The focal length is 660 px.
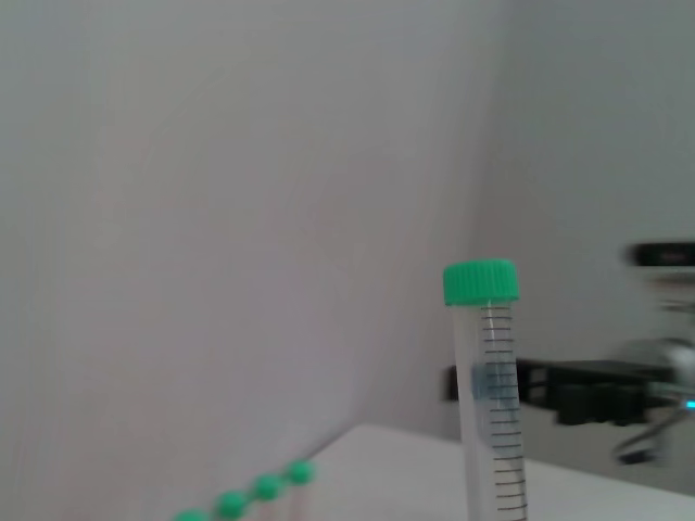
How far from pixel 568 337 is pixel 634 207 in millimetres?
266

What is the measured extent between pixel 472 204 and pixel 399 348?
37.8cm

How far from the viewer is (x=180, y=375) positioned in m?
0.604

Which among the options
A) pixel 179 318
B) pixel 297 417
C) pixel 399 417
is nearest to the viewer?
pixel 179 318

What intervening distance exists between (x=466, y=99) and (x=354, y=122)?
42.4cm

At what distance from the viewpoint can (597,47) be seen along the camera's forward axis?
1203 millimetres

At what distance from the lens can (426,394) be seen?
1231mm

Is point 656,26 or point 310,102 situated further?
point 656,26

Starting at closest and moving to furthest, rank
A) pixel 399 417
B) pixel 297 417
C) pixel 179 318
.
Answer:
pixel 179 318 < pixel 297 417 < pixel 399 417

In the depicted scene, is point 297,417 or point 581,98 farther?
point 581,98

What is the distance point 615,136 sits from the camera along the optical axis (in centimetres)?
120.3

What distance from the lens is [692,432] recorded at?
1.057 meters

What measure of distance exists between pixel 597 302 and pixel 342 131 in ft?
2.239

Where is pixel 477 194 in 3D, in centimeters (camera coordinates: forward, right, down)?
(132.5, 27.4, -13.7)

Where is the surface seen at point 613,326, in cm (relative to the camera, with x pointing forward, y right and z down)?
(122.3, 50.0, 11.5)

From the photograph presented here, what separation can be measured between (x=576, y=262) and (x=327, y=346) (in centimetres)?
61.3

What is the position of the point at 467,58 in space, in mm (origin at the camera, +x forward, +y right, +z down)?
(1139, 218, -352)

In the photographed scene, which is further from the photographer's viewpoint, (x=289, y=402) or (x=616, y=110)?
(x=616, y=110)

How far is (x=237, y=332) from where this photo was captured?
2.211 feet

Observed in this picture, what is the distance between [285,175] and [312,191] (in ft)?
0.205

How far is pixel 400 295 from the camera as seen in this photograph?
3.427ft

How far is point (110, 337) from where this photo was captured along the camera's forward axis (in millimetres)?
508

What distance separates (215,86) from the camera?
575 mm
